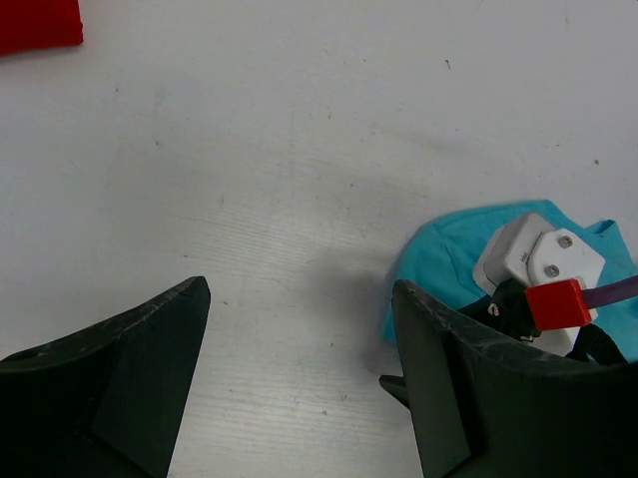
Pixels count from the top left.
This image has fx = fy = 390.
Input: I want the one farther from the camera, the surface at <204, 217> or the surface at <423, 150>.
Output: the surface at <423, 150>
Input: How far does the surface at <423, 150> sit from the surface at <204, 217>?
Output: 21.0 cm
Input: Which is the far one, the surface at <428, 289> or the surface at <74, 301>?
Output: the surface at <428, 289>
